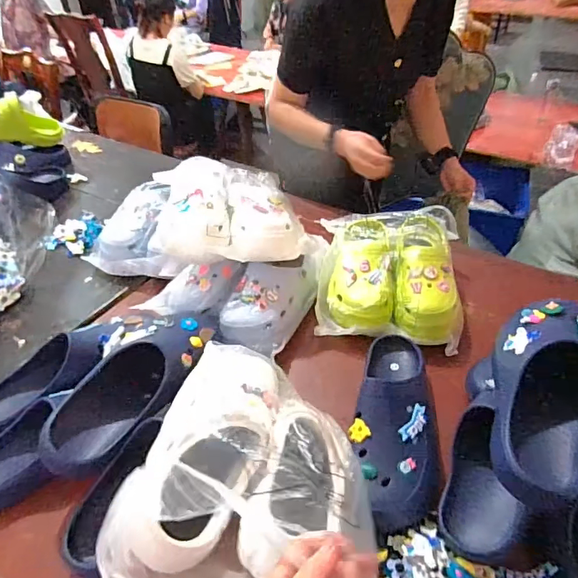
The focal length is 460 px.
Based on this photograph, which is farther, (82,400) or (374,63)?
(374,63)

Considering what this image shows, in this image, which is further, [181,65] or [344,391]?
[181,65]

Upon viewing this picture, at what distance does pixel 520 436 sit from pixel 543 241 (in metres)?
1.20

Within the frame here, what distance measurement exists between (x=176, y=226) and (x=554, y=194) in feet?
4.59

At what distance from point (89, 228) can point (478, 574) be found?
979 millimetres

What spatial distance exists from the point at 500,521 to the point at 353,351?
36.3 centimetres

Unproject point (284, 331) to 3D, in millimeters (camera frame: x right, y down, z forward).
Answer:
(-8, 72, 769)

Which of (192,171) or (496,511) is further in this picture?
(192,171)

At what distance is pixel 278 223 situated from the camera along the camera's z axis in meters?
0.79

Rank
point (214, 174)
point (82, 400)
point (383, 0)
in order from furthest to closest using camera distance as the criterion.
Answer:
point (383, 0), point (214, 174), point (82, 400)

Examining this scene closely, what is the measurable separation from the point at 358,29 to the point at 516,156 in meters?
1.35

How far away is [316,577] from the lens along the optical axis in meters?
0.31

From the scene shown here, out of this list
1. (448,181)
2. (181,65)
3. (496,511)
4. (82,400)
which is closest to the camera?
(496,511)

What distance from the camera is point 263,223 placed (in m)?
0.78

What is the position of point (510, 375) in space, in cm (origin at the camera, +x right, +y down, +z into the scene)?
(25.1, 9.7, 51.8)

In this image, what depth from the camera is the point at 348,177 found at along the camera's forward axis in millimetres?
1083

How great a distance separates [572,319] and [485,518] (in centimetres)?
25.9

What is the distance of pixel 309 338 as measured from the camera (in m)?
0.81

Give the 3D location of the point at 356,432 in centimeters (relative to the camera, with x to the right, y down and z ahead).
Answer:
(8.7, 18.5, 59.1)

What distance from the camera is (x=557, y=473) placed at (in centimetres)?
45.2

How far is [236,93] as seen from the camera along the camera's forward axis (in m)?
2.62

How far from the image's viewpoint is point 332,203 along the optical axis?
3.654 feet

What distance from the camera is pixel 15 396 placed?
0.66 m
